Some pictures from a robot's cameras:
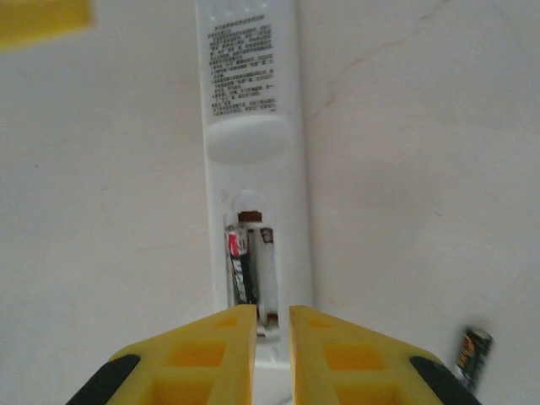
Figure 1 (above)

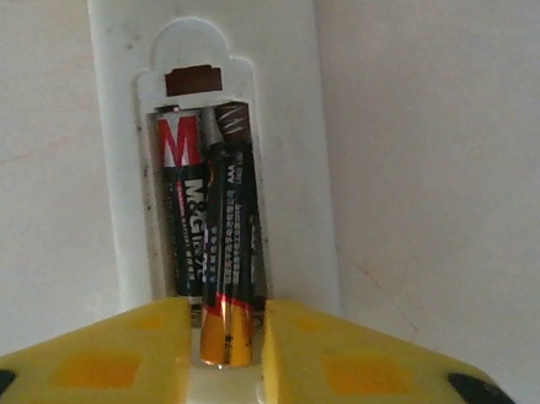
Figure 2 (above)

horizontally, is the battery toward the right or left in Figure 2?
Left
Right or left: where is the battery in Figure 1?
Right
